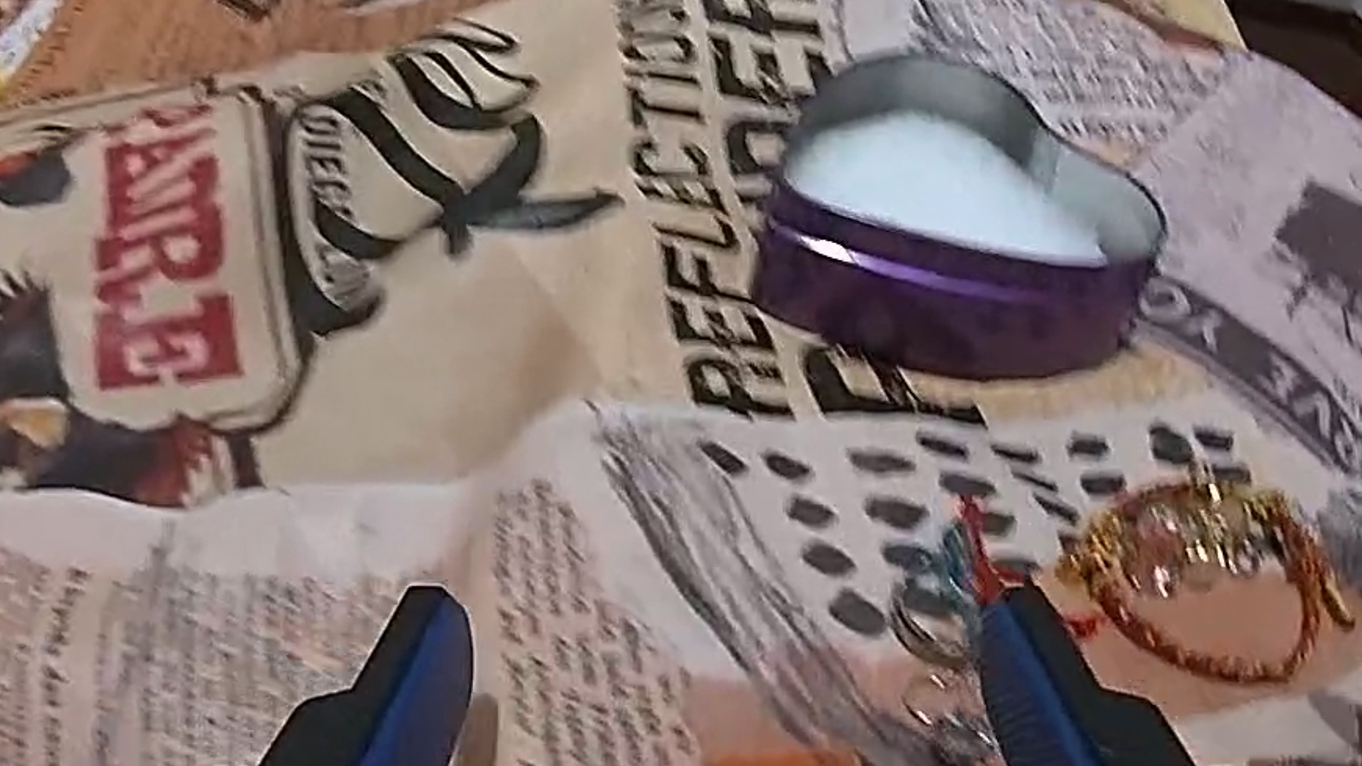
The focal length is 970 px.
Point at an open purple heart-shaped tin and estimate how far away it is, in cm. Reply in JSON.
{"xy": [960, 245], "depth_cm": 19.6}
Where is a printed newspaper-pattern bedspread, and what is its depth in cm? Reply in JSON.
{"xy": [412, 542], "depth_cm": 17.4}
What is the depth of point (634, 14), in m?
0.304
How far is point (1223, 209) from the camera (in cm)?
28.0
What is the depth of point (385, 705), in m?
0.088
